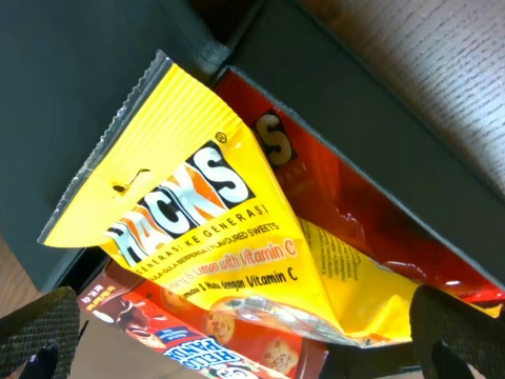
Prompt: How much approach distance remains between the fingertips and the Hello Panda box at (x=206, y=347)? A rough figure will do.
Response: ~6 centimetres

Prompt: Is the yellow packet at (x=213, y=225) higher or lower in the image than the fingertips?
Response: higher

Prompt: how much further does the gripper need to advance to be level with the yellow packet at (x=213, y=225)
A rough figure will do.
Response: ~3 centimetres

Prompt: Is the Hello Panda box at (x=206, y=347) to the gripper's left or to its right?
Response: left

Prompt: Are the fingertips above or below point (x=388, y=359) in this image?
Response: above

